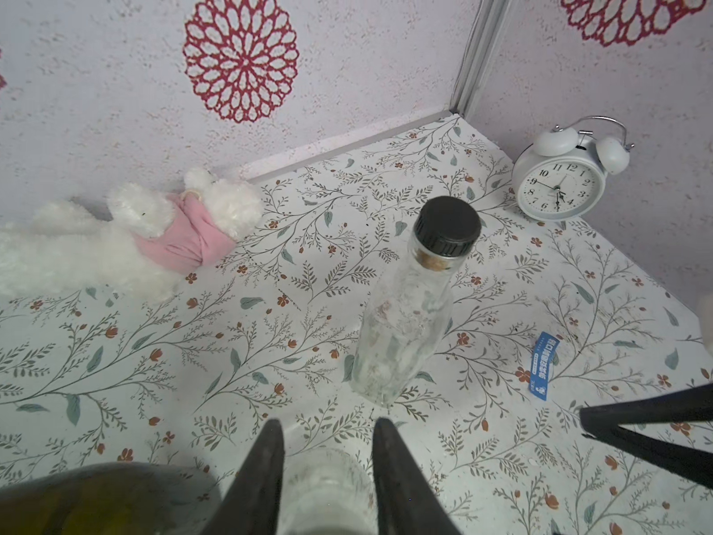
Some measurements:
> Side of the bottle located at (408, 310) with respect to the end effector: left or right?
right
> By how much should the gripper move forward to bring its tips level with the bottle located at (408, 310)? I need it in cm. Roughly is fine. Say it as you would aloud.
nine centimetres
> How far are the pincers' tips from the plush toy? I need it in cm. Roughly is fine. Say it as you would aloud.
thirty-one centimetres
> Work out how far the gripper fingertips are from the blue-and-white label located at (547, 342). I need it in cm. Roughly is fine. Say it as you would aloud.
thirty-eight centimetres
